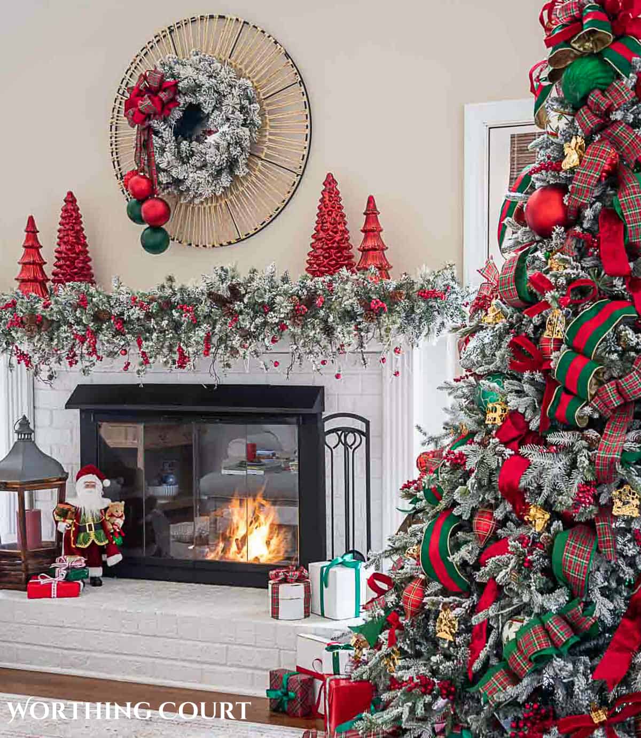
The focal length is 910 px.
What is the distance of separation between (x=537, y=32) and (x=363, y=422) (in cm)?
157

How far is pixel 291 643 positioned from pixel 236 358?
1072mm

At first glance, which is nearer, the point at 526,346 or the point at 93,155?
the point at 526,346

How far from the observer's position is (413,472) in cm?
350

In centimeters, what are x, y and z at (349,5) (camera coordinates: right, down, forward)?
(11, -139, 349)

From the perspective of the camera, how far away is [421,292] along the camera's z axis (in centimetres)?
322

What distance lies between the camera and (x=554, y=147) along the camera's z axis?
1848mm

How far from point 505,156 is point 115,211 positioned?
5.32 ft

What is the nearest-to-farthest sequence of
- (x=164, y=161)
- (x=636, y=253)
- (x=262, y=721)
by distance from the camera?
1. (x=636, y=253)
2. (x=262, y=721)
3. (x=164, y=161)

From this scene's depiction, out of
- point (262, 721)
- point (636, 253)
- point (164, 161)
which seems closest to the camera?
point (636, 253)

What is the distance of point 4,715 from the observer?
10.3 feet

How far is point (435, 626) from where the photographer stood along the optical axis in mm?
1873

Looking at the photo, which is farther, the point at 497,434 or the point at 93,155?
the point at 93,155

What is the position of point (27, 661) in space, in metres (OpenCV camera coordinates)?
(-1.18, 1.18, 3.66)

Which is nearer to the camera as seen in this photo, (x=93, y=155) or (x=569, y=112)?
(x=569, y=112)

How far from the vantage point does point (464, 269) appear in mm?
3377

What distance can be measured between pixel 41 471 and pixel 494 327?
243 cm

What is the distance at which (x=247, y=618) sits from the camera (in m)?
3.41

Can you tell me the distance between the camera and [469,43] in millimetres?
3348

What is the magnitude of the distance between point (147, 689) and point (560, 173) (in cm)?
251

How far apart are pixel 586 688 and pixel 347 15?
2677 millimetres

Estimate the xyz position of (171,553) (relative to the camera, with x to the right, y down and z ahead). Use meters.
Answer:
(-0.64, 0.79, 3.90)

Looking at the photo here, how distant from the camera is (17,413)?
4055 millimetres
